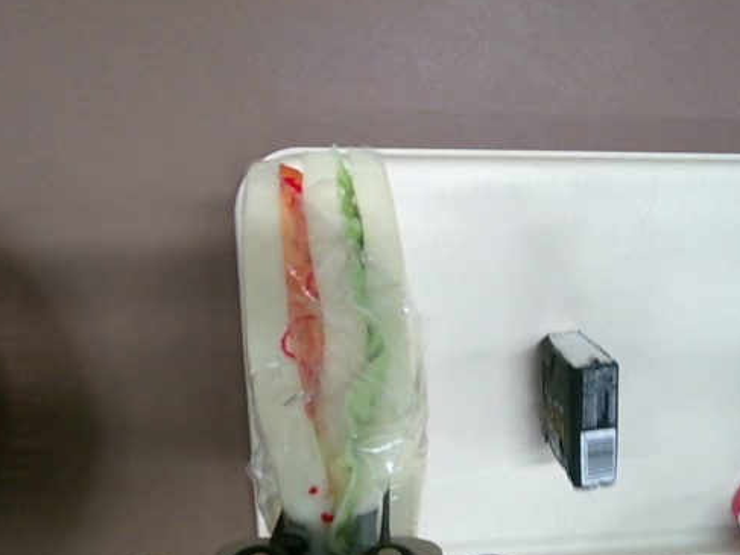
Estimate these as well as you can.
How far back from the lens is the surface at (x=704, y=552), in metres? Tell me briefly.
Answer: Roughly 0.39 m from the viewpoint.
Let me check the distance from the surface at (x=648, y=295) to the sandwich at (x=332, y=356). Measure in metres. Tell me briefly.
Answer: Straight line: 0.27 m.
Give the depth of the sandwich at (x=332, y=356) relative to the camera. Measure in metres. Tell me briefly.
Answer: It's 0.14 m away.
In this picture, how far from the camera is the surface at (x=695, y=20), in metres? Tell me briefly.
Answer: Depth: 0.31 m.
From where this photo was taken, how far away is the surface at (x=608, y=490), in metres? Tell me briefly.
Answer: 0.37 m, roughly.
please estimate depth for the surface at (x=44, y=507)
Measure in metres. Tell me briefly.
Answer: Around 0.36 m.
